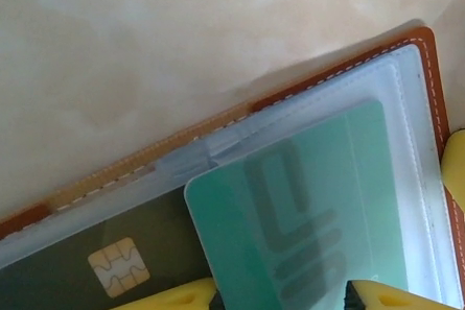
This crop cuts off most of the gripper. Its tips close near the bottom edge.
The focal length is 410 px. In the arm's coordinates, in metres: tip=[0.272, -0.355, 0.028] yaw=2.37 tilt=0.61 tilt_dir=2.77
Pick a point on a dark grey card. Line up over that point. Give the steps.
Dark grey card: pixel (52, 281)
Where the gripper would land: (287, 297)
Gap right in the picture ≈ -0.045 m
Gap up in the picture ≈ 0.012 m
Picture right, in the arm's axes = (cos(yaw), sin(yaw)) = (cos(2.37), sin(2.37)) = (-0.717, 0.697)
Picture up, in the arm's axes = (-sin(yaw), cos(yaw)) = (-0.697, -0.717)
Move = gap right × picture right + gap up × picture up = -0.045 × (-0.717, 0.697) + 0.012 × (-0.697, -0.717) = (0.024, -0.040) m
Target = tip + move = (0.272, -0.355) + (0.024, -0.040) = (0.296, -0.395) m
Distance to move = √(0.024² + (-0.040)²) = 0.047 m
Lined up before moving (within 0.02 m)? 0.047 ≥ 0.02, so no
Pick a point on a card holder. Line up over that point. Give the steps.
Card holder: pixel (437, 102)
Where the gripper would land: (287, 297)
Gap right in the picture ≈ 0.059 m
Gap up in the picture ≈ 0.039 m
Picture right, in the arm's axes = (cos(yaw), sin(yaw)) = (cos(2.37), sin(2.37)) = (-0.717, 0.697)
Picture up, in the arm's axes = (-sin(yaw), cos(yaw)) = (-0.697, -0.717)
Move = gap right × picture right + gap up × picture up = 0.059 × (-0.717, 0.697) + 0.039 × (-0.697, -0.717) = (-0.069, 0.013) m
Target = tip + move = (0.272, -0.355) + (-0.069, 0.013) = (0.203, -0.342) m
Distance to move = √((-0.069)² + 0.013²) = 0.070 m
Lined up before moving (within 0.02 m)? 0.070 ≥ 0.02, so no
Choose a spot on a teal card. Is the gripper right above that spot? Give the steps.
Teal card: pixel (293, 238)
Where the gripper would land: (287, 297)
Gap right in the picture ≈ 0.004 m
Gap up in the picture ≈ 0.012 m
Picture right, in the arm's axes = (cos(yaw), sin(yaw)) = (cos(2.37), sin(2.37)) = (-0.717, 0.697)
Picture up, in the arm's axes = (-sin(yaw), cos(yaw)) = (-0.697, -0.717)
Move = gap right × picture right + gap up × picture up = 0.004 × (-0.717, 0.697) + 0.012 × (-0.697, -0.717) = (-0.011, -0.006) m
Target = tip + move = (0.272, -0.355) + (-0.011, -0.006) = (0.261, -0.361) m
Distance to move = √((-0.011)² + (-0.006)²) = 0.013 m
Lined up (within 0.02 m)? 0.013 < 0.02, so yes
